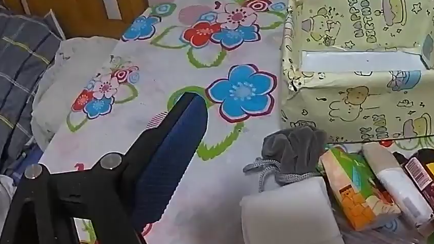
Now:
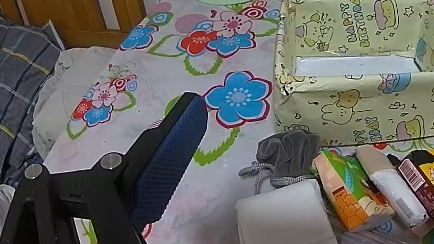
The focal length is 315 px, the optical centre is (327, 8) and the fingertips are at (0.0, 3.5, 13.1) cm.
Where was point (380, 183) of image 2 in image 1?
[387, 181]
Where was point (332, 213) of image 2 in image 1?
[338, 211]
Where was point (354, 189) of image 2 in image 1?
[361, 187]
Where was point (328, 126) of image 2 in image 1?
[334, 123]
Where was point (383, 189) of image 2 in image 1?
[390, 187]
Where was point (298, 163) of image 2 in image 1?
[305, 160]
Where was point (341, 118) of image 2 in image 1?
[349, 115]
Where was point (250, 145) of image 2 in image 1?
[254, 141]
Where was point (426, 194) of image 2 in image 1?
[432, 193]
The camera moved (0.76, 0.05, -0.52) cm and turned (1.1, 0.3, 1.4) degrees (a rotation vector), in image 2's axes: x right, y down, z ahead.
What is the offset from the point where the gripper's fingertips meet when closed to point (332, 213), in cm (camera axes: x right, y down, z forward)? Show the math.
In image 1: (338, 211)
Lens distortion: too large to triangulate
Depth ≈ 21.8 cm
Right of the camera ≈ 0.5 cm
Down from the camera ≈ 16.7 cm
Offset = (right, down, depth) - fingertips = (0.5, 16.7, 21.8) - (0.0, 3.5, 13.1) = (0.5, 13.2, 8.7) cm
Between the fingers? no
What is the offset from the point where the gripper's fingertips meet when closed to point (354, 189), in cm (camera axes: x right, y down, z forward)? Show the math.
In image 1: (361, 187)
Lens distortion: too large to triangulate
Depth ≈ 21.0 cm
Right of the camera ≈ 2.0 cm
Down from the camera ≈ 13.7 cm
Offset = (right, down, depth) - fingertips = (2.0, 13.7, 21.0) - (0.0, 3.5, 13.1) = (2.0, 10.2, 7.9) cm
Between the fingers? no
